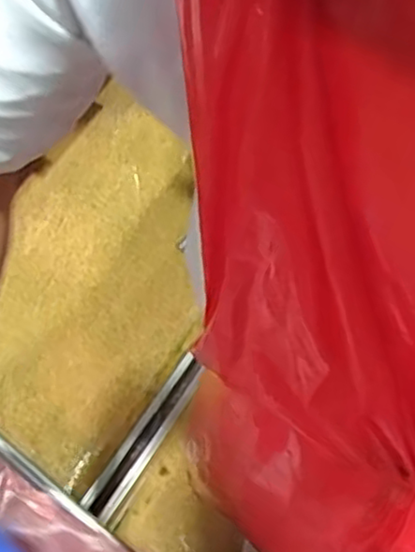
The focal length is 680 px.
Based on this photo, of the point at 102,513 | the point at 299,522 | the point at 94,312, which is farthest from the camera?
the point at 94,312

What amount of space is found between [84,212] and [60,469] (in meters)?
0.578

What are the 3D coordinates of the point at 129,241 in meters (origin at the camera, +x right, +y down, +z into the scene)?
(-0.184, -0.082, 1.595)

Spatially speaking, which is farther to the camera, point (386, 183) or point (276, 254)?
point (276, 254)

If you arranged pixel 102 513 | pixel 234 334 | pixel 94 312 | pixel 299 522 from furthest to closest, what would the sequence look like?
pixel 94 312
pixel 102 513
pixel 299 522
pixel 234 334

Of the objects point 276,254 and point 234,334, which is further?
point 234,334

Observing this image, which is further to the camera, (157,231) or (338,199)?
(157,231)

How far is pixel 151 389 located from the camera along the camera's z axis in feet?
4.800

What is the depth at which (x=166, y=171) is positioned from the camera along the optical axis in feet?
5.421

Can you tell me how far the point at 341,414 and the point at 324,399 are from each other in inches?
0.50

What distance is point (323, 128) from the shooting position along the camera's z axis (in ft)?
0.787

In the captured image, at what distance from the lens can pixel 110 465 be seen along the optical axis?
1.403m

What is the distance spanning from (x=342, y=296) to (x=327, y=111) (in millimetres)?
90

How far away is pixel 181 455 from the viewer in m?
1.398

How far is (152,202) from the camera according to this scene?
1.616 meters

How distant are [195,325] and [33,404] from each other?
382mm

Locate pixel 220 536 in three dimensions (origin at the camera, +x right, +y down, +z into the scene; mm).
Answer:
(22, 488, 1341)

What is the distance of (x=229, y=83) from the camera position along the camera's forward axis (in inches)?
9.81

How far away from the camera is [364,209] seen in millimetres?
257

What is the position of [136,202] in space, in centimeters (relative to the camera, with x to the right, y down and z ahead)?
(-17.6, -18.3, 166.4)

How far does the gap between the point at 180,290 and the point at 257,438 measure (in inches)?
40.30

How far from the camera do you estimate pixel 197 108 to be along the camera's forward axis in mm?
270

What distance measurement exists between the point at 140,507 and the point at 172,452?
120mm
